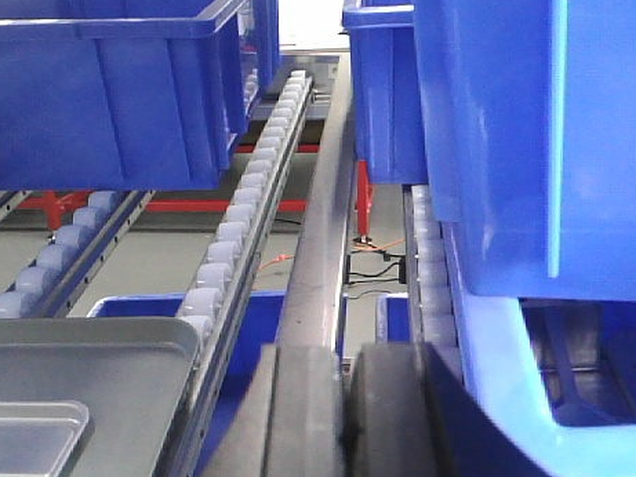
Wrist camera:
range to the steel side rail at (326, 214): 62 centimeters
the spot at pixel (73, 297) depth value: 69 centimeters
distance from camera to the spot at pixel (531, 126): 23 centimeters
